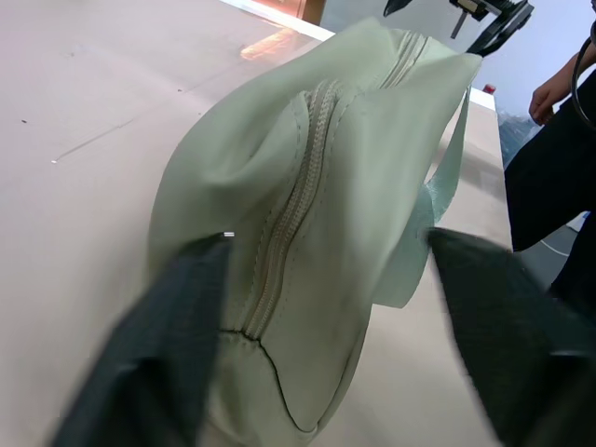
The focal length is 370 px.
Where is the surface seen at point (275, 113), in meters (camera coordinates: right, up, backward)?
(-0.009, 0.034, -0.113)

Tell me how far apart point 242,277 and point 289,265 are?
0.055 ft

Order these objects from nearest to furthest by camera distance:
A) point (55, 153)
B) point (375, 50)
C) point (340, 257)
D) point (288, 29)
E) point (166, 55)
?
1. point (340, 257)
2. point (375, 50)
3. point (55, 153)
4. point (166, 55)
5. point (288, 29)

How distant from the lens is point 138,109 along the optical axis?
0.360 m

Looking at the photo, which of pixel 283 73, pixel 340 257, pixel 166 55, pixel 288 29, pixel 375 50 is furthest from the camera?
pixel 288 29

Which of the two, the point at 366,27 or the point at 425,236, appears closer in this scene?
the point at 425,236

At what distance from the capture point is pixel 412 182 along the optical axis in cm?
10.7

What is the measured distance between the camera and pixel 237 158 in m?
0.101

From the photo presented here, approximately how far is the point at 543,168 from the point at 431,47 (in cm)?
82.7

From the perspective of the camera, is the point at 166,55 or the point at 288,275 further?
the point at 166,55

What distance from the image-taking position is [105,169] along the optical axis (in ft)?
0.941

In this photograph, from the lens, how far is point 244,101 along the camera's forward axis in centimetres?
11.3

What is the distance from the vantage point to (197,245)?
0.313 ft

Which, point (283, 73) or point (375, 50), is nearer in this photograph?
point (283, 73)

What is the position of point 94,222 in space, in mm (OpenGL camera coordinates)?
(-142, 0, -248)

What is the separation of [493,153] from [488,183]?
10.1 cm

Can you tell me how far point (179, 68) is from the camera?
0.448 meters

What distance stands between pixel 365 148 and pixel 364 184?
1.1 cm

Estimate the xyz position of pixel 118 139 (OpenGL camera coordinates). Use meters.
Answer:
(-0.162, 0.073, -0.319)

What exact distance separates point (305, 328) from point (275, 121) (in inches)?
2.53

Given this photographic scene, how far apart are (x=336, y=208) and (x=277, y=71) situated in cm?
6.3

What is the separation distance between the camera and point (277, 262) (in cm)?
11.2

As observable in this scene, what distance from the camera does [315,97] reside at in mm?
108
